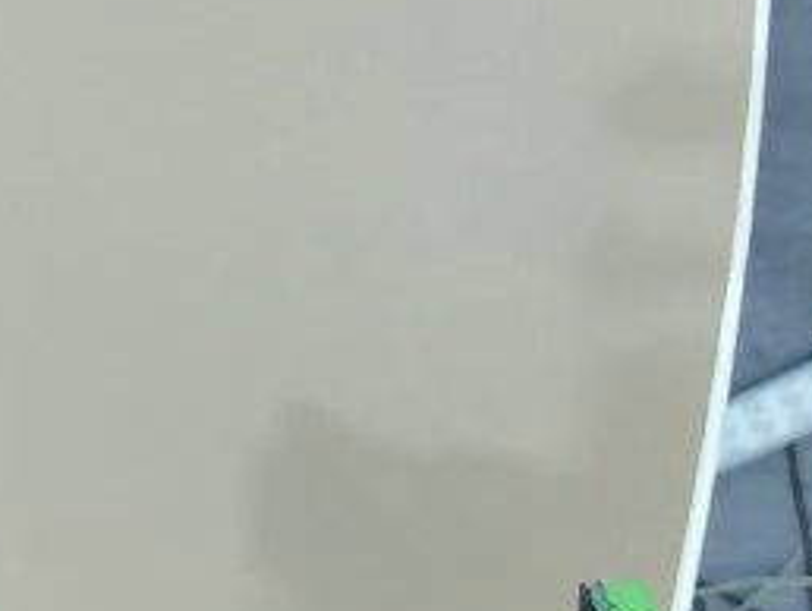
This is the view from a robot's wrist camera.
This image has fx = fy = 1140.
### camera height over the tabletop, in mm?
about 247 millimeters

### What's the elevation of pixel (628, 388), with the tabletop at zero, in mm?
about 0 millimeters

